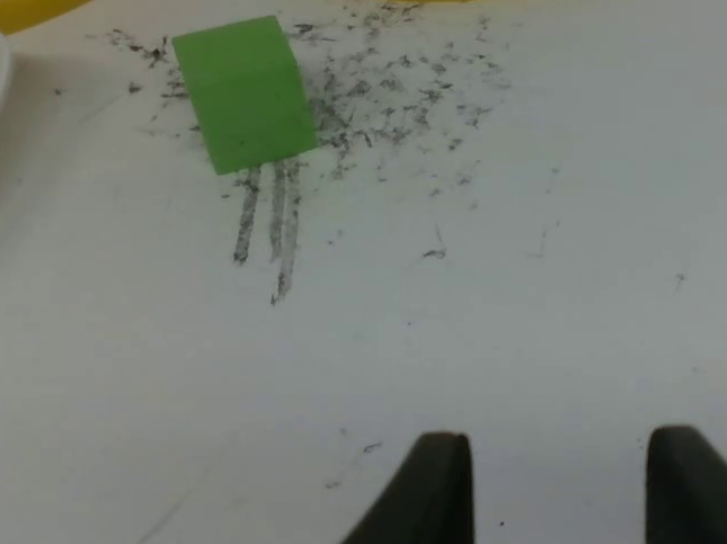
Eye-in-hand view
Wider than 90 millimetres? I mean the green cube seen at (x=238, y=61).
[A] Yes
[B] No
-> B
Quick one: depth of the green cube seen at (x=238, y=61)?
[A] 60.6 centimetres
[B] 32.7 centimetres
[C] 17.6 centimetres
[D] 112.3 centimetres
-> B
